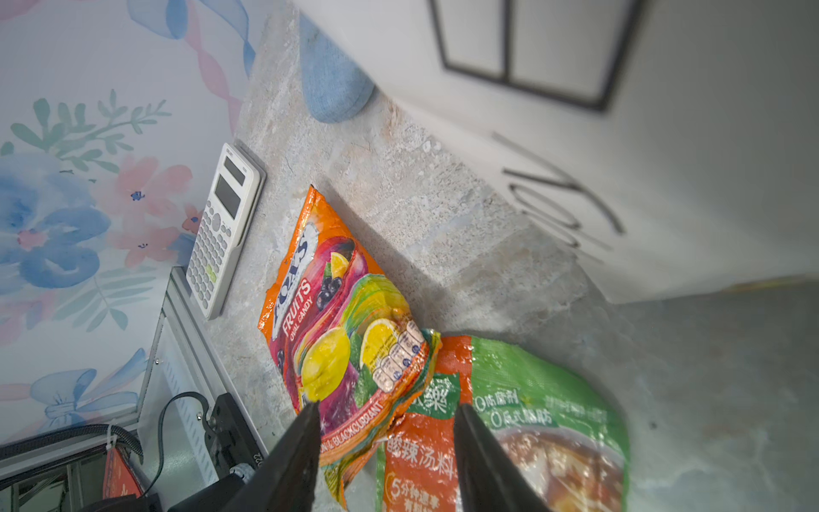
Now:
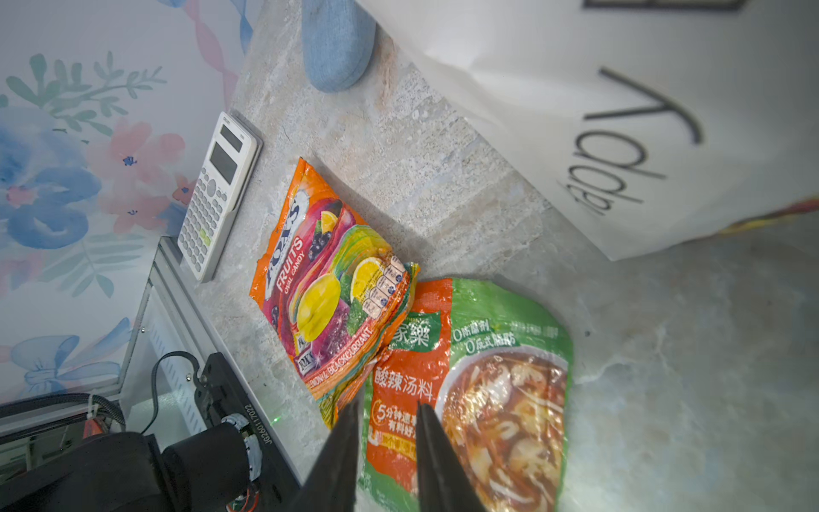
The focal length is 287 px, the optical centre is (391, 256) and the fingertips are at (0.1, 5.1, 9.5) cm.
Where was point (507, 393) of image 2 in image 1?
[545, 482]
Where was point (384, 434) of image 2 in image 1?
out of view
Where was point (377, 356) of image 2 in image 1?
[388, 430]
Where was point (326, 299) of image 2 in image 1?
[336, 358]
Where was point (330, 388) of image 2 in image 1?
[336, 460]
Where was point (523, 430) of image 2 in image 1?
out of view
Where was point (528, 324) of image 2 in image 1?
[567, 402]
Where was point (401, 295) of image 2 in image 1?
[418, 369]
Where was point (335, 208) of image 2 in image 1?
[345, 250]
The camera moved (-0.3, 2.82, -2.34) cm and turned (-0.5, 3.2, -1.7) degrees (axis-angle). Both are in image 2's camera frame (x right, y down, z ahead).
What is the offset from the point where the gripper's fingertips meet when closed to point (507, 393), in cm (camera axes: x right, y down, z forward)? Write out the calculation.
Match in image 1: (545, 482)
Lens distortion: small
Without the rotation = (545, 482) rotated by (0.5, -3.2, 1.7) degrees = (518, 476)
Parallax in y = 476 − 393 = 83 px
Pixels from centre = 476 − 256 = 220 px
Depth = (focal length × move down − pixels from centre × move ahead) / parallax = (287 × 2.82 − 220 × (-2.34)) / 83 = (809.34 − (-514.8)) / 83 = 1324.14 / 83 = 16.0 cm
Right of the camera ≈ 6.5 cm
Down from the camera ≈ 7.1 cm
Offset = (right, down, depth) − fingertips = (6.5, 7.1, 16.0) − (0.1, 5.1, 9.5) = (6.4, 2.0, 6.5) cm
Would the fingertips close on that exact spot? no
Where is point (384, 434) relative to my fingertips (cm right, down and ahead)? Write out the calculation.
Match in image 1: out of view, so can't triangulate
Depth by eye ≈ 18.9 cm
Right of the camera ≈ -0.4 cm
Down from the camera ≈ 11.0 cm
Offset = (right, down, depth) − fingertips = (-0.4, 11.0, 18.9) − (0.1, 5.1, 9.5) = (-0.5, 5.9, 9.4) cm
Would the fingertips close on that exact spot? no
